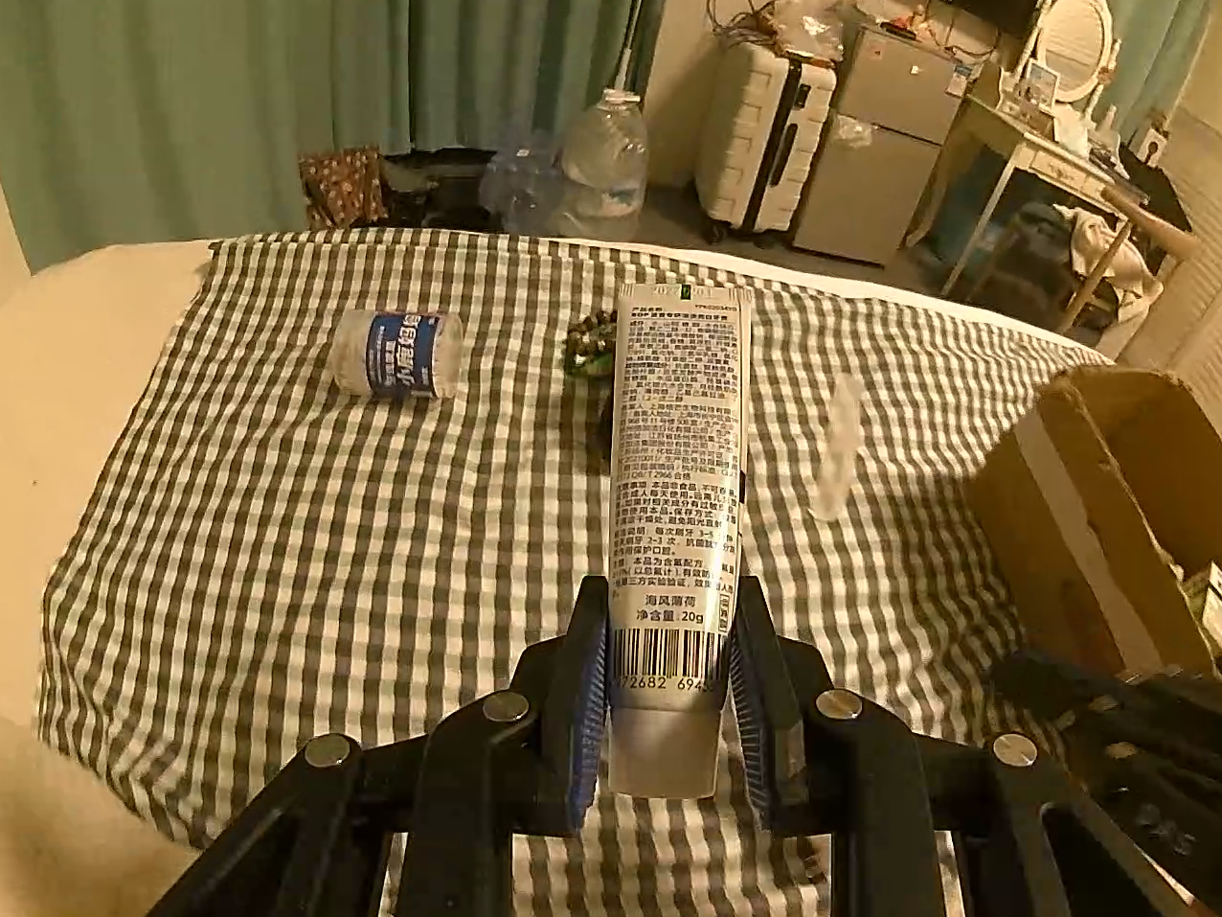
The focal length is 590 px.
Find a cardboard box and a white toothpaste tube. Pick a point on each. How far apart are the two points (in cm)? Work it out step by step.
Cardboard box: at (1080, 566), depth ≈ 32.0 cm
White toothpaste tube: at (681, 337), depth ≈ 12.5 cm
Gap across the image ≈ 29.5 cm
Depth gap = 32.0 − 12.5 = 19.5 cm
Distance = √(gap across the image² + depth gap²) = √(29.5² + 19.5²) = 35.4 cm
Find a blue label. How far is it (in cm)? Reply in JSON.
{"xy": [399, 346], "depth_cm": 36.3}
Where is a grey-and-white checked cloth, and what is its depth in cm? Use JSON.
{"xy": [287, 558], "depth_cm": 30.8}
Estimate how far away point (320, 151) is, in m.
1.339
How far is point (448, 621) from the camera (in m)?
0.313
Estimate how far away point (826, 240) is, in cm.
180.5
